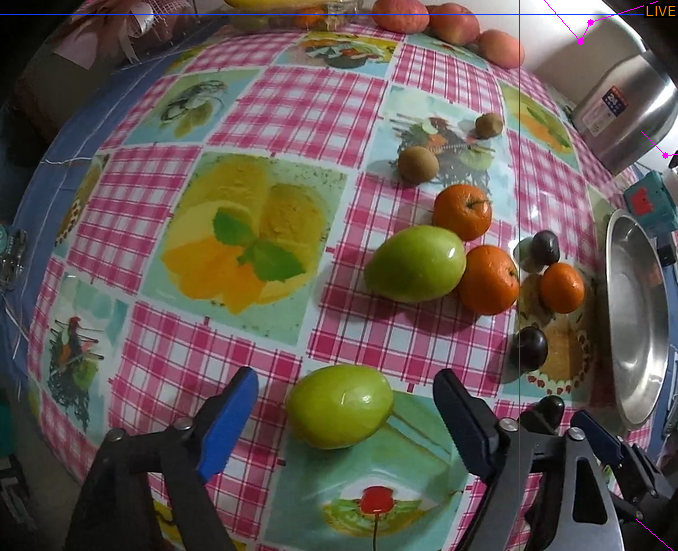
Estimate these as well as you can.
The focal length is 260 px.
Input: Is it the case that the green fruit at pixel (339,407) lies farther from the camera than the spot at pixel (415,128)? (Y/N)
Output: N.
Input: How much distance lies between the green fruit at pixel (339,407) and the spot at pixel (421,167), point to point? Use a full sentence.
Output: Measured in 3D, the distance from the green fruit at pixel (339,407) to the spot at pixel (421,167) is 14.3 cm.
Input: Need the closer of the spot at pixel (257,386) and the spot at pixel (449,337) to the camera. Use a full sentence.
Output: Looking at the spot at pixel (257,386) and the spot at pixel (449,337), the camera sits closer to the spot at pixel (257,386).
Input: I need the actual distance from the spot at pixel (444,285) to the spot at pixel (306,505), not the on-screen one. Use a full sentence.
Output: The direct distance between the spot at pixel (444,285) and the spot at pixel (306,505) works out to 14.2 cm.
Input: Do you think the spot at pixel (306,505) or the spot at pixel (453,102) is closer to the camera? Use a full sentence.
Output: Comparing the spot at pixel (306,505) with the spot at pixel (453,102), the nearer to the camera is the spot at pixel (306,505).
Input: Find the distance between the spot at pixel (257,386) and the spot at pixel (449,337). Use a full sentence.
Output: A straight line from the spot at pixel (257,386) to the spot at pixel (449,337) would be 10.8 cm long.
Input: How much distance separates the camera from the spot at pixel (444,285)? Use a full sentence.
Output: The distance between the lens and the spot at pixel (444,285) is 12.0 cm.
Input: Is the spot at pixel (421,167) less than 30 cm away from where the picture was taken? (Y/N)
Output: Y.
